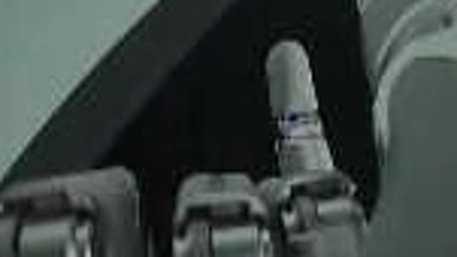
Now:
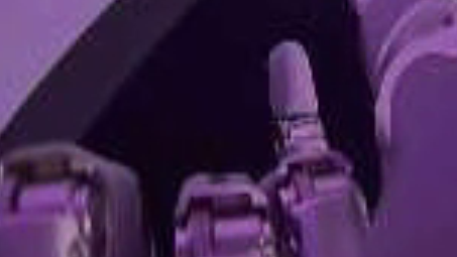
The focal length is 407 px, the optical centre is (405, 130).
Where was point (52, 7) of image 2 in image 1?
[69, 38]
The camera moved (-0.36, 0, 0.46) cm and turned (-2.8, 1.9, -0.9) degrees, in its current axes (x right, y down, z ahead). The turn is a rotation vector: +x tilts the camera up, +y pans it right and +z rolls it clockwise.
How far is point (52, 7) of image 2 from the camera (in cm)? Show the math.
Same point in image 1: (69, 38)
Lens distortion: too large to triangulate
Depth by eye ≈ 15.0 cm
